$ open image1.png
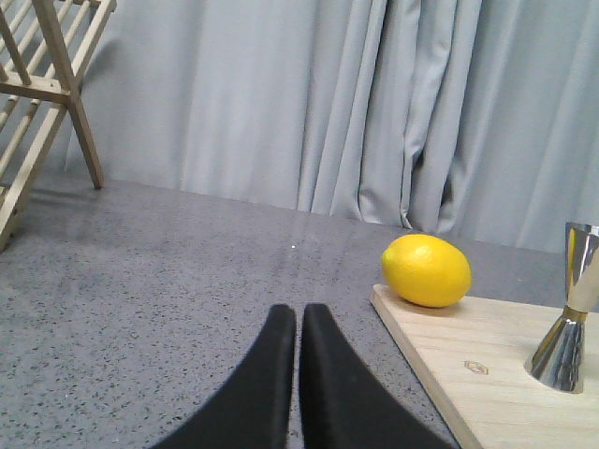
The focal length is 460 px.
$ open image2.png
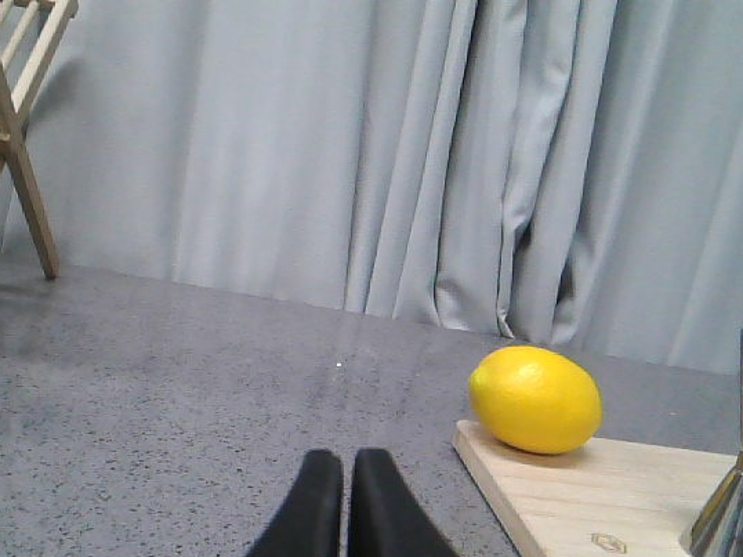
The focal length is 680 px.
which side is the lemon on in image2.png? Right.
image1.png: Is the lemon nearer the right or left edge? Right.
